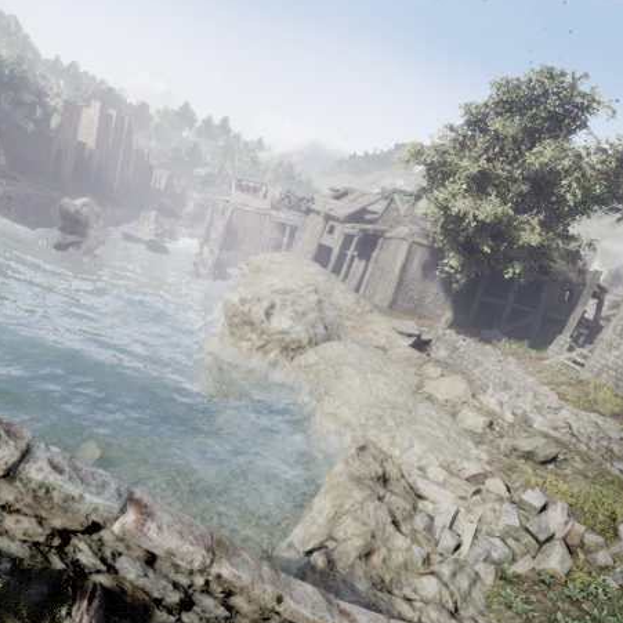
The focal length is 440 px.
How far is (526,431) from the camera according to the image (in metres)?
12.0

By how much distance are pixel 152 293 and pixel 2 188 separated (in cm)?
2832

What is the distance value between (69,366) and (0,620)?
12.9 meters

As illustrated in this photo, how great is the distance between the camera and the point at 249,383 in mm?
15367

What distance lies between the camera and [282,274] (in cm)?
2834

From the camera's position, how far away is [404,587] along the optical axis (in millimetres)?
6206

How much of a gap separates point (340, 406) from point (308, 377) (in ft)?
8.89

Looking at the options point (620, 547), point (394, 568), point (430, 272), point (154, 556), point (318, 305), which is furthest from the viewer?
point (430, 272)

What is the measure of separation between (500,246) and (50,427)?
727 inches

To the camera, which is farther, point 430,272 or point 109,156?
point 109,156

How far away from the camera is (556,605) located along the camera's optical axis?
21.8 ft

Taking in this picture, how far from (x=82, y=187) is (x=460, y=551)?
7472 centimetres

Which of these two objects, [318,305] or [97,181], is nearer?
[318,305]

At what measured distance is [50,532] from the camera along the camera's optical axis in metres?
2.65

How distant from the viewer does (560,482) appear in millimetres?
9264

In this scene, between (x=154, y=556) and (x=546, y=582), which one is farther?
(x=546, y=582)

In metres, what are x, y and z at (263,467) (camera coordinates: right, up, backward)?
(-1.21, -3.92, -10.69)

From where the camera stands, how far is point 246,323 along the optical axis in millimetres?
16116

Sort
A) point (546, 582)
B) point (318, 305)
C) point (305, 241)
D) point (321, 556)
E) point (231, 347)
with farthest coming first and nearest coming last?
point (305, 241) → point (318, 305) → point (231, 347) → point (546, 582) → point (321, 556)

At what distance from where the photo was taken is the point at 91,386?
12855mm

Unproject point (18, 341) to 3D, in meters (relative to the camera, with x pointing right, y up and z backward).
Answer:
(-9.53, -1.04, -14.17)

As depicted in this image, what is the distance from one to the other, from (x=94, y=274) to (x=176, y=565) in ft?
91.5

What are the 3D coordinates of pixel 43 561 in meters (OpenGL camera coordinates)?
(-1.74, -1.62, -2.70)
